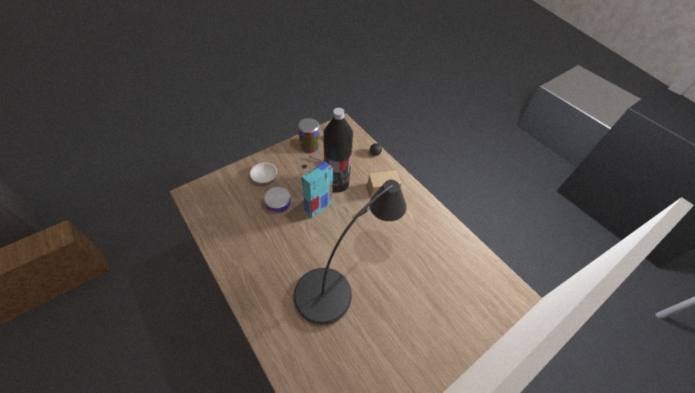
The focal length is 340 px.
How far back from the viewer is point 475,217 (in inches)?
73.38

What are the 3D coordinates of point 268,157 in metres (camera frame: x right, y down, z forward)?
(-0.287, -0.141, 1.245)

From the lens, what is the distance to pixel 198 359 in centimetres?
138.6

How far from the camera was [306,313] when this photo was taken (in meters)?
0.90

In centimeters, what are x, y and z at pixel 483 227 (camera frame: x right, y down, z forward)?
(72.8, 16.4, 182.8)

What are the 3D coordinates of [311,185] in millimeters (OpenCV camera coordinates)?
(-101, -31, 970)

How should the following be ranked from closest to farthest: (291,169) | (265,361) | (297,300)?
(265,361), (297,300), (291,169)

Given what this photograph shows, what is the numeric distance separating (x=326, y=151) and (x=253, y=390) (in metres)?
0.99

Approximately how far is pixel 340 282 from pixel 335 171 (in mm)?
342

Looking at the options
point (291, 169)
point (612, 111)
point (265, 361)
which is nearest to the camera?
point (265, 361)

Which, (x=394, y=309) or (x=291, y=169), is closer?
(x=394, y=309)

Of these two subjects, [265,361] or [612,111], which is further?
[612,111]

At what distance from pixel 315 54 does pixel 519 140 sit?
1658mm

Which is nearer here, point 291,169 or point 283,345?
point 283,345

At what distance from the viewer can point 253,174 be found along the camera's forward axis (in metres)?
1.18

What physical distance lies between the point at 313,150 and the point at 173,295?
0.94 metres

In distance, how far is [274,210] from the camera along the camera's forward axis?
1086 millimetres

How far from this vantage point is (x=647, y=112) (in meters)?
1.50

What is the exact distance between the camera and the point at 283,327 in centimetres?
89.1

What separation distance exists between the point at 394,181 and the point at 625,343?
143.9 cm

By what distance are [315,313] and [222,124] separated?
1.69m

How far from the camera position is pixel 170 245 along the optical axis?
5.525 feet

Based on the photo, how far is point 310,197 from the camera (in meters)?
1.01
